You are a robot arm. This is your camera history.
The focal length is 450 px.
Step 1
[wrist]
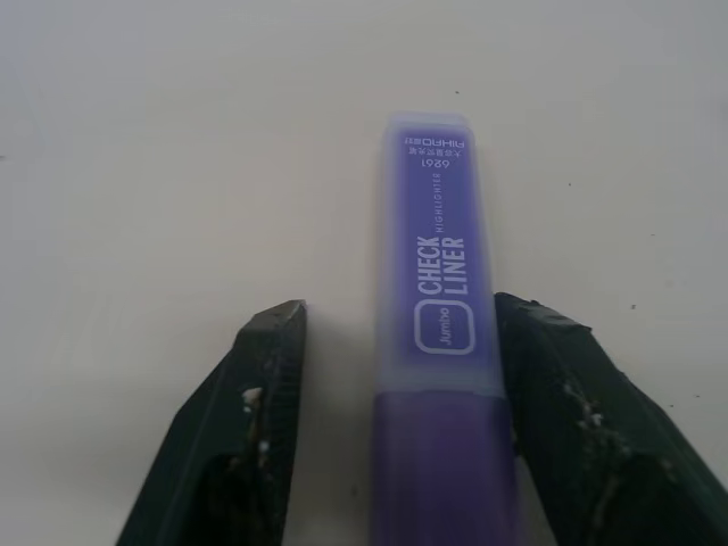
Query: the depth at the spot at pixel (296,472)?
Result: It's about 3.4 inches away.
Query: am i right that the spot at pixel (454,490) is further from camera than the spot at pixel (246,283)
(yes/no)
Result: No
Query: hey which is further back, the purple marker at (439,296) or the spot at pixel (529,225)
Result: That's the spot at pixel (529,225).
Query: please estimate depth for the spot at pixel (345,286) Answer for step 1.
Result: It's roughly 4.4 inches from the lens.
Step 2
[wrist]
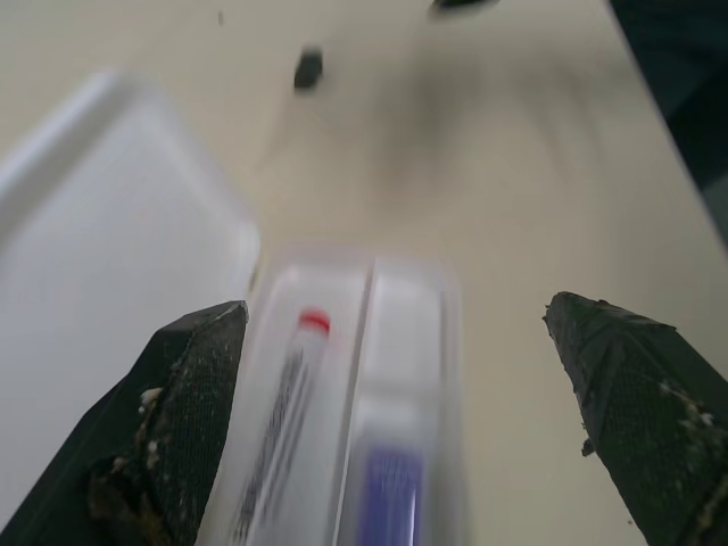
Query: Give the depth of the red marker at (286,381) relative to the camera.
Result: The camera is 6.7 inches from the red marker at (286,381).
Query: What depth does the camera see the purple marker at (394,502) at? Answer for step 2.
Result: The depth is 5.6 inches.
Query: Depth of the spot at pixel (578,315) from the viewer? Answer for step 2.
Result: 3.6 inches or so.
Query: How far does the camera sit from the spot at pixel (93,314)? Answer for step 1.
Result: Roughly 4.1 inches from the viewpoint.
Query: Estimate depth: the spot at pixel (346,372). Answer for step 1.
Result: The depth is 3.9 inches.
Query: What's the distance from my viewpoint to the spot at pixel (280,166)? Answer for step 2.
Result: The depth is 10.5 inches.
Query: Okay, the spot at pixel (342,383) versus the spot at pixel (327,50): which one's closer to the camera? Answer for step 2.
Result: the spot at pixel (342,383)
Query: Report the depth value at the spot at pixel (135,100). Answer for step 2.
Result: Around 5.9 inches.
